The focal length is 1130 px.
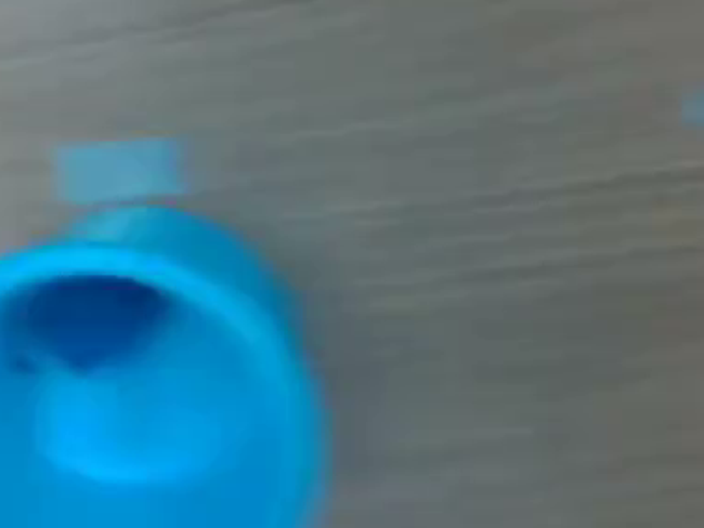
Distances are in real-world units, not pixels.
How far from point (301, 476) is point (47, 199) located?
0.360ft

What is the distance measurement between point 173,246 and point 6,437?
0.084 m

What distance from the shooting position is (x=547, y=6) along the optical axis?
0.958ft

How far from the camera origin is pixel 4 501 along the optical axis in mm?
285

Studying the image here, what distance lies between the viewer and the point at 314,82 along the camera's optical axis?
296 mm

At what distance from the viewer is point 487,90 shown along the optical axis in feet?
0.979

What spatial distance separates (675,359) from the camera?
1.066 feet

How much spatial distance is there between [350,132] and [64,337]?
0.092 meters

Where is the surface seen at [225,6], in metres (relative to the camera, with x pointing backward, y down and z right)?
(-0.289, -0.066, -0.032)

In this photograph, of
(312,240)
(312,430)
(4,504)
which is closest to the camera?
(312,430)

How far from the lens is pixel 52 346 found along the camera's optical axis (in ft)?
0.943

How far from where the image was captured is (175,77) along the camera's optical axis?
29.4 centimetres

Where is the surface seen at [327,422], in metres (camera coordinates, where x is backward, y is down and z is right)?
(-0.328, 0.046, -0.007)

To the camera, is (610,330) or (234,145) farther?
(610,330)

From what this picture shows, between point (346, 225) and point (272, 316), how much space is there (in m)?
0.061

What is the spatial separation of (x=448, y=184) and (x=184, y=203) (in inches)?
2.80

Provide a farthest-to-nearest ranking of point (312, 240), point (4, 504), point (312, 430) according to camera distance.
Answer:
point (312, 240) → point (4, 504) → point (312, 430)

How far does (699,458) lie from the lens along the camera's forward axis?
13.18 inches

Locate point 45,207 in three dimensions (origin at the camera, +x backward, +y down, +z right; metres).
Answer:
(-0.304, -0.015, -0.084)

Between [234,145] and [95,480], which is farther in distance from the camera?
[95,480]

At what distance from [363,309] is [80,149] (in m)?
0.089

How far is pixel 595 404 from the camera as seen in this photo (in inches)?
12.93

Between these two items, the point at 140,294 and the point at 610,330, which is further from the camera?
the point at 610,330
